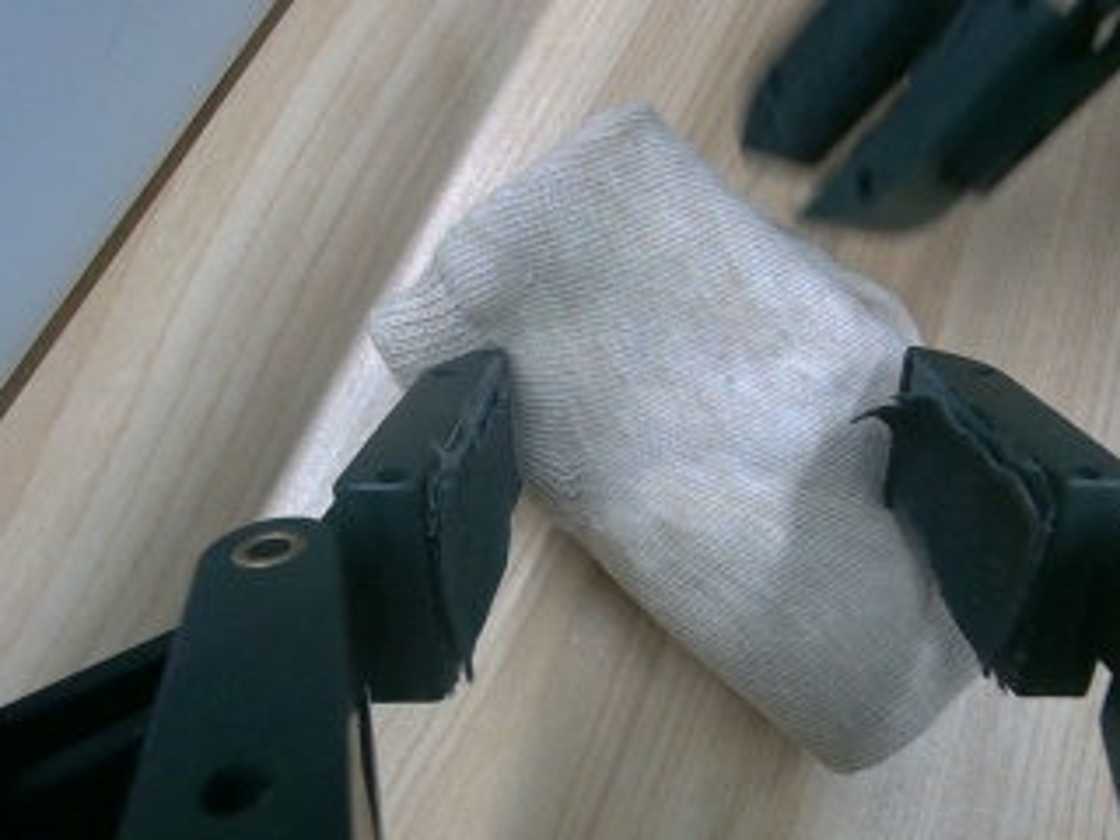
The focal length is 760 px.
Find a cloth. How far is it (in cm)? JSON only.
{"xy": [705, 348], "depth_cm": 9.9}
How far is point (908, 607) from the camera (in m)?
0.09
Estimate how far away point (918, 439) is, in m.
0.09
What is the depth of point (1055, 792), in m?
0.12
